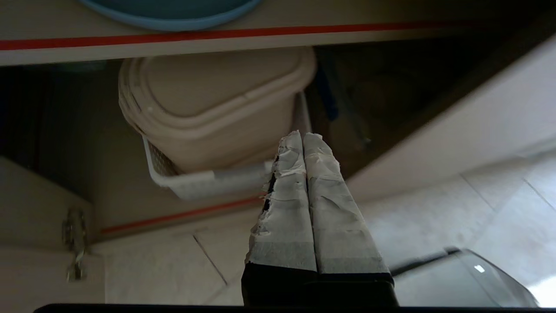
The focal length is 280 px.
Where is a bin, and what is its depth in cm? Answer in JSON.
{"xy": [208, 108], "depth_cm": 33.2}
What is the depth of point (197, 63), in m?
0.343
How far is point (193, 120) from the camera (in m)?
0.324
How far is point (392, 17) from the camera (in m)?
0.305
